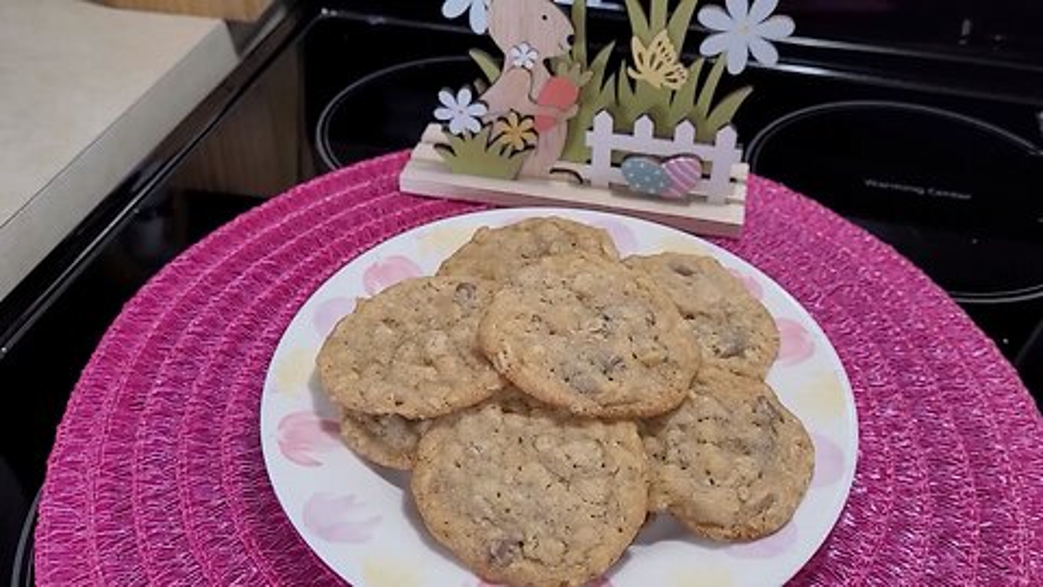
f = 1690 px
width (the chocolate chip cookie at 589,338) (mm): 82
length estimate for the green grass decoration at 481,155 (mm): 42
depth of the green grass decoration at 481,155 (mm): 803
